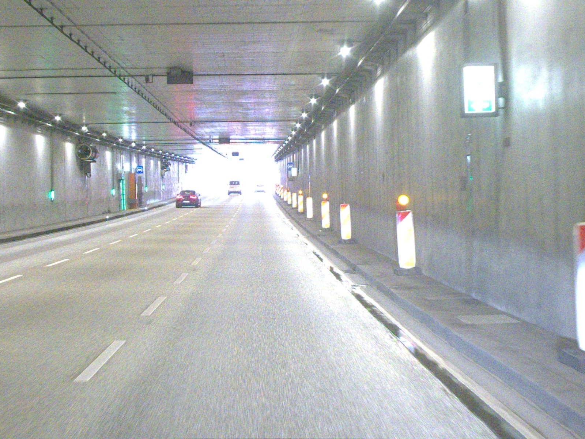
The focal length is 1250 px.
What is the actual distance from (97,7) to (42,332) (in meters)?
10.4

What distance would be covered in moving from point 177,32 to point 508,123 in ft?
42.6

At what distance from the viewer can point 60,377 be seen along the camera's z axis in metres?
10.9

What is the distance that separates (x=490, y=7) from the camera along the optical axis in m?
16.5

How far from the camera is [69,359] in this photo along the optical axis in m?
12.1

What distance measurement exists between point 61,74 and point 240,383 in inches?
1081

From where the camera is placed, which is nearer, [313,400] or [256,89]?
[313,400]

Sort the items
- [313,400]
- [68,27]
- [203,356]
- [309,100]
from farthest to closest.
1. [309,100]
2. [68,27]
3. [203,356]
4. [313,400]

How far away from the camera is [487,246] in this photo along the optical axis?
1730 cm

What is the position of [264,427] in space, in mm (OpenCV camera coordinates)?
(-195, 1416, 8600)

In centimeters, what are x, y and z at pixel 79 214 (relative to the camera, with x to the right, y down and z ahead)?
(-1065, -22, 6239)

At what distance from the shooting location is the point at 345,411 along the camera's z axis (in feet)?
30.3

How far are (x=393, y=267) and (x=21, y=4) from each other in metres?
8.86

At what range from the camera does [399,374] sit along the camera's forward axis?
1132cm

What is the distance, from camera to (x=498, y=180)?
1640cm

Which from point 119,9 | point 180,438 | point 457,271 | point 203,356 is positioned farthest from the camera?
point 119,9

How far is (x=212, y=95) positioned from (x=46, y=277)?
22.6 meters

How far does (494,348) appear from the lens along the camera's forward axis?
39.4 ft

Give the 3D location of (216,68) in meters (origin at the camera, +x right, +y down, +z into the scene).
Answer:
(-2.16, -4.26, 35.69)

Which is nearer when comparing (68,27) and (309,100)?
(68,27)

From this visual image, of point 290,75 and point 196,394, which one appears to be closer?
point 196,394

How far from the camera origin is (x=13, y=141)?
153ft

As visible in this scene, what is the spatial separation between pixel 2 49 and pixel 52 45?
1357 millimetres
